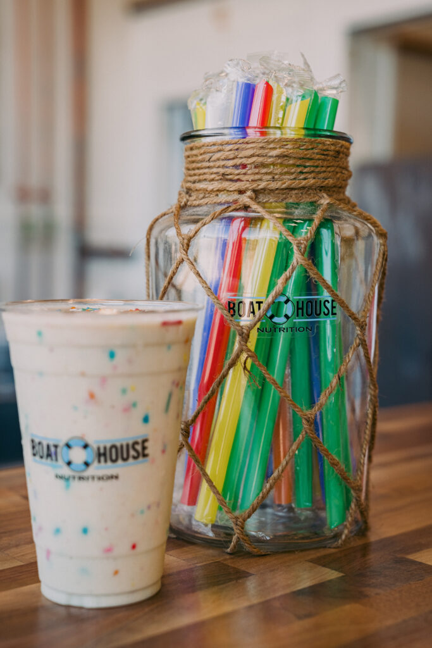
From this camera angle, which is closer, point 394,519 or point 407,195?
point 394,519

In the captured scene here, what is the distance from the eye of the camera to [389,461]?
0.79m

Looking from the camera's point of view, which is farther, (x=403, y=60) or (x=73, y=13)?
(x=73, y=13)

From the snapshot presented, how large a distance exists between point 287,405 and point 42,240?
11.1 feet

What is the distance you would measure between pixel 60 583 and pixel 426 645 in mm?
210

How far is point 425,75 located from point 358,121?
1.36 ft

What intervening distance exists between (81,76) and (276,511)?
12.1ft

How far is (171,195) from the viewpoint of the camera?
3.86 meters

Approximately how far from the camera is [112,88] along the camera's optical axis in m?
3.93

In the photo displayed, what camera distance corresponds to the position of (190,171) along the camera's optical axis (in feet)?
1.92

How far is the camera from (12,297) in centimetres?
370

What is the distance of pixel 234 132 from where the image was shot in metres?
0.55

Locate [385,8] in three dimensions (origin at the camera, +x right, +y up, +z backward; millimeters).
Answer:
(646, 1202, -2771)

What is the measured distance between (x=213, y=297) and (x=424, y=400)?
208 centimetres

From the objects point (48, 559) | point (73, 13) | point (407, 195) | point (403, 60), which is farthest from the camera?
point (73, 13)

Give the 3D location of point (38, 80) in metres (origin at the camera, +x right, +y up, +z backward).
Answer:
(-0.91, 1.25, -3.72)

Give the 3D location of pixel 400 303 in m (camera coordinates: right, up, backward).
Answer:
(0.65, 0.07, -2.57)

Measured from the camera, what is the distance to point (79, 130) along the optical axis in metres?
3.88

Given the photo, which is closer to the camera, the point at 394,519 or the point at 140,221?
the point at 394,519

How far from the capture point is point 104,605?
0.43 metres

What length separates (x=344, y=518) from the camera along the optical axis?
561 millimetres

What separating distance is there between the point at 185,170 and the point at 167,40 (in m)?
3.34

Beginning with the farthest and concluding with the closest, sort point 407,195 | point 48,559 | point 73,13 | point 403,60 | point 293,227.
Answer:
point 73,13 > point 403,60 > point 407,195 > point 293,227 > point 48,559
